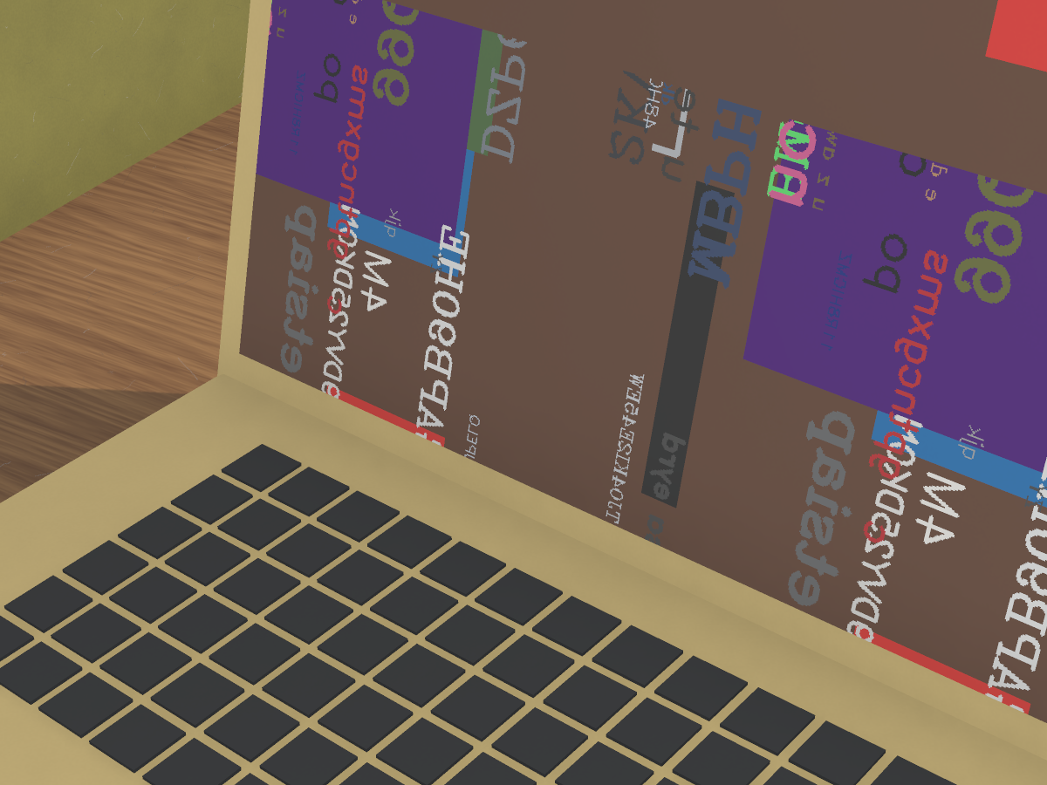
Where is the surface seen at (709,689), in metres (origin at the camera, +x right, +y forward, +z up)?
(0.045, 0.458, -0.071)

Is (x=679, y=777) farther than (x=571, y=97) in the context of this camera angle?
No

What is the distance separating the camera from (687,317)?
0.473 metres

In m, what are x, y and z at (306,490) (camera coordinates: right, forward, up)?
(-0.060, 0.532, -0.027)

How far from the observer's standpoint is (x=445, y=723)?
45.2cm

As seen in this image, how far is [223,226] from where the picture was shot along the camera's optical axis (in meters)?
0.693

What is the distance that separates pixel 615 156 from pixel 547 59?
3.1 centimetres

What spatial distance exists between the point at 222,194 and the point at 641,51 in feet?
0.937

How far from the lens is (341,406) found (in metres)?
0.557

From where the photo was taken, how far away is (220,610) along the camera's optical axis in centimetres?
48.9

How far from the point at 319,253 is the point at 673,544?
13.8cm

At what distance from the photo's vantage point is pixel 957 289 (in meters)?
0.426

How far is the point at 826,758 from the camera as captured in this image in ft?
1.434

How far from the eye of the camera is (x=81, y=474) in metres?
0.543

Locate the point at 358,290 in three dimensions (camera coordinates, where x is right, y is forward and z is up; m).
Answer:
(-0.047, 0.542, 0.029)

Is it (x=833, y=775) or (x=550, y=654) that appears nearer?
(x=833, y=775)

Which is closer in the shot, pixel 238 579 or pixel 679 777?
pixel 679 777

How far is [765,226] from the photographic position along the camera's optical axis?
17.86 inches

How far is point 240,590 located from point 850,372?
6.57 inches

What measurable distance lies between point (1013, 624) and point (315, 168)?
234 mm

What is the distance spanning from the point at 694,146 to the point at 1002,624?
13.4cm
